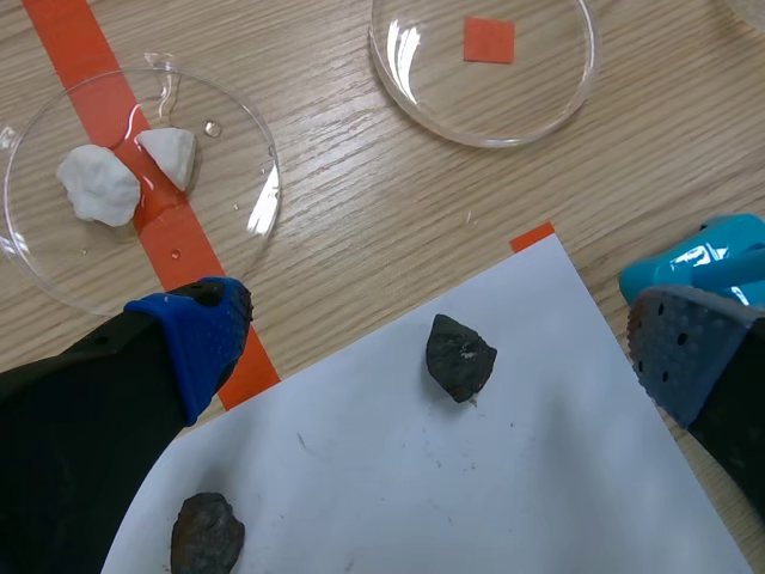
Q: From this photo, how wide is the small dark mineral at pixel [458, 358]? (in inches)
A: 0.9 in
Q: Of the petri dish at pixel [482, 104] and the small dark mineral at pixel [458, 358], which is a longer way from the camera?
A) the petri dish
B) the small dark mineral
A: A) the petri dish
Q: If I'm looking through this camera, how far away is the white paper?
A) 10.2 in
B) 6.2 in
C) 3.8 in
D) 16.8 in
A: B) 6.2 in
